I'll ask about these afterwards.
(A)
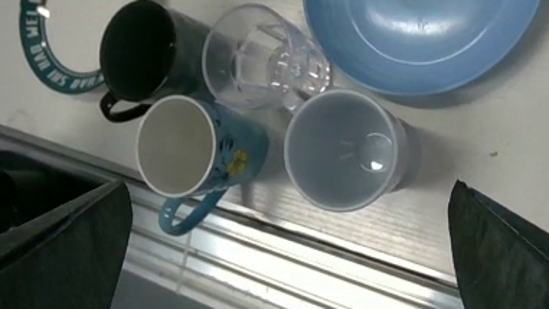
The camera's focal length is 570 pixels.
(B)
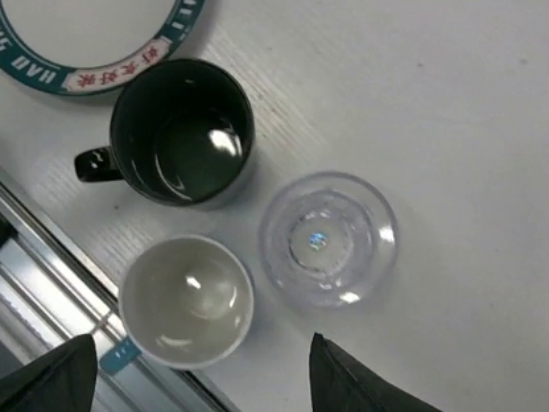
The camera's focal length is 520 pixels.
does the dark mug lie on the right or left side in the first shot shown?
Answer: Left.
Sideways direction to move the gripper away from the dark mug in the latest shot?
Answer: Right.
